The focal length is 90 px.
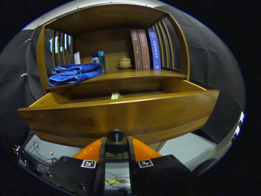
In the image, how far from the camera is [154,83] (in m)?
0.404

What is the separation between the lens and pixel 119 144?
0.102 meters

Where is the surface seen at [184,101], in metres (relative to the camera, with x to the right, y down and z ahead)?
(0.098, 0.006, 0.139)

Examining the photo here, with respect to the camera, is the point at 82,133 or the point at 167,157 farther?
the point at 82,133

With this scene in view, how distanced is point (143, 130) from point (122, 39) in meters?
0.595

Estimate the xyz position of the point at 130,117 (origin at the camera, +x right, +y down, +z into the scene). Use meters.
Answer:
(0.000, 0.033, 0.133)

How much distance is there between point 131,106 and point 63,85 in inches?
9.57

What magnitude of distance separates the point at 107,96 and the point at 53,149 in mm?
553

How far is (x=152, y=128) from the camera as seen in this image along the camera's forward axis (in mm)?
150

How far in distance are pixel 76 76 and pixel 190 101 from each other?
290mm

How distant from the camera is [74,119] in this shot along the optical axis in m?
0.122

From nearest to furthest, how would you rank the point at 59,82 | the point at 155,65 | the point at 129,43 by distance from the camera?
the point at 59,82 < the point at 155,65 < the point at 129,43

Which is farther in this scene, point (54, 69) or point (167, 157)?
point (54, 69)

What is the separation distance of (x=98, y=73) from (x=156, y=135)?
32.6cm

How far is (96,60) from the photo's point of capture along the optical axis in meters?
0.458

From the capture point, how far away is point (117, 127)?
0.137 m

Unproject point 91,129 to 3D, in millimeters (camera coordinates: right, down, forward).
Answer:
(-66, 63, 133)

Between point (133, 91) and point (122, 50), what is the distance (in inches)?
13.47

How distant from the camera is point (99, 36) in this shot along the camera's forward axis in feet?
1.395

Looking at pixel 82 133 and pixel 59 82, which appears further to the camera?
pixel 59 82

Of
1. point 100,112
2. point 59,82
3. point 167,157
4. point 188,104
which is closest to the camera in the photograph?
point 167,157

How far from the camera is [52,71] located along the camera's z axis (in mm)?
239

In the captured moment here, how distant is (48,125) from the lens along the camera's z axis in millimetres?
118
